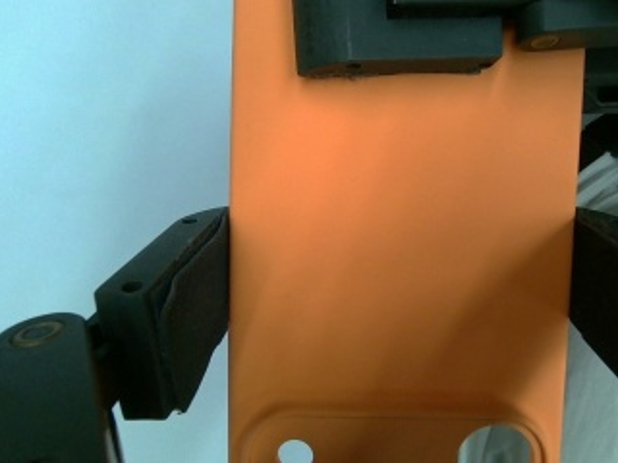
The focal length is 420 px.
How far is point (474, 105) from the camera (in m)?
0.084
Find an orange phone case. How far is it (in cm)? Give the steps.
Pixel: (402, 172)
Opposite edges: (232, 230), (569, 238)
Size in pixels = √((569 − 232)² + (238 − 230)²) = 337 px
Real size ≈ 6.9 cm
Distance = focal length × real size / size in pixels = 420 × 6.9 / 337 = 8.6 cm
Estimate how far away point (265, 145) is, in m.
0.083
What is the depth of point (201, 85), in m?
0.210
